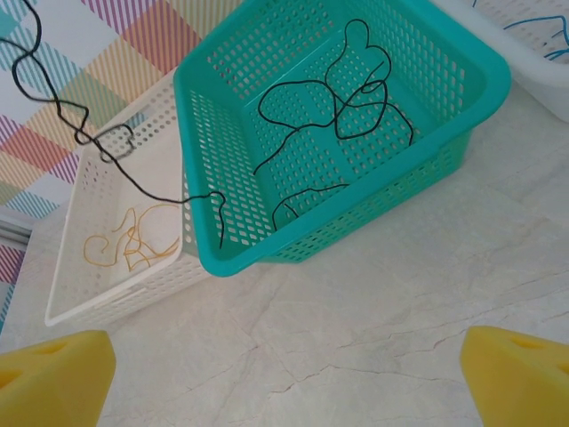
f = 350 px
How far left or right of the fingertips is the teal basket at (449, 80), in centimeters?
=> right 13 centimeters
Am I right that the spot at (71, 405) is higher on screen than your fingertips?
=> no
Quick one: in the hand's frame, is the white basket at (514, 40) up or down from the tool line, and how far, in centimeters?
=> up 7 centimeters
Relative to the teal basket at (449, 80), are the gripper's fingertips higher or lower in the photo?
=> lower
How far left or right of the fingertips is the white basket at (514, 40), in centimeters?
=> right 15 centimeters
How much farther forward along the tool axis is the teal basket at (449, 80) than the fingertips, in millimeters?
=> 225 millimeters
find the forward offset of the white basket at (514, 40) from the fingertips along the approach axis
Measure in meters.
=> 0.18 meters
